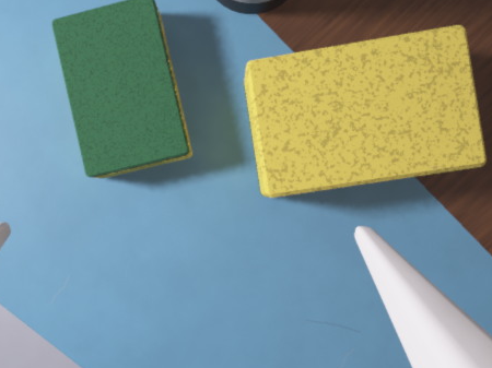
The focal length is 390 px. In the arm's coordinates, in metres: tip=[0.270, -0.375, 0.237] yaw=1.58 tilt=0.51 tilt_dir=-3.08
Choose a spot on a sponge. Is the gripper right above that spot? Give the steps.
Sponge: at (121, 87)
Where the gripper would land: (210, 207)
Offset right in the picture ≈ -0.050 m
Offset up in the picture ≈ 0.069 m
Picture right, in the arm's axes = (cos(yaw), sin(yaw)) = (cos(1.58), sin(1.58)) = (-0.009, 1.000)
Picture up, in the arm's axes = (-sin(yaw), cos(yaw)) = (-1.000, -0.009)
Move = offset right × picture right + offset up × picture up = -0.050 × (-0.009, 1.000) + 0.069 × (-1.000, -0.009) = (-0.069, -0.051) m
New position = tip + move = (0.270, -0.375) + (-0.069, -0.051) = (0.201, -0.426) m
Distance to move = √((-0.069)² + (-0.051)²) = 0.086 m
Lined up (within 0.02 m)? 0.086 ≥ 0.02, so no
